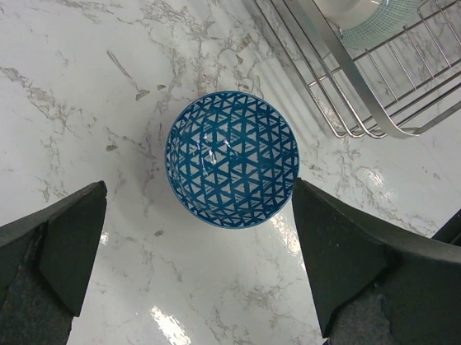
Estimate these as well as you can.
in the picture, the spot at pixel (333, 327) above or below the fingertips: Below.
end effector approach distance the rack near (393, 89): 22 centimeters.
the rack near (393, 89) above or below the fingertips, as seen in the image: Above.
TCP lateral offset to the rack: 23 centimeters to the right.
